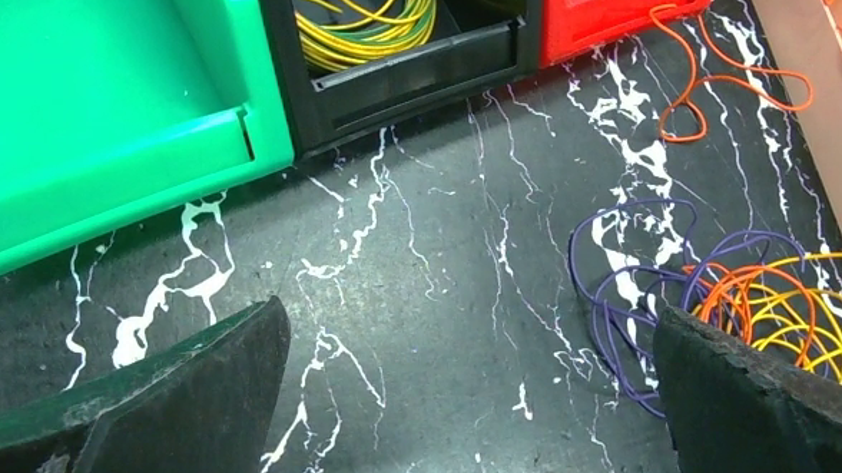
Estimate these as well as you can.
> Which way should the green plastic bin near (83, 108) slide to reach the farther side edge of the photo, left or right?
Right.
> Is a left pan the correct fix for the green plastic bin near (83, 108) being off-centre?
Yes.
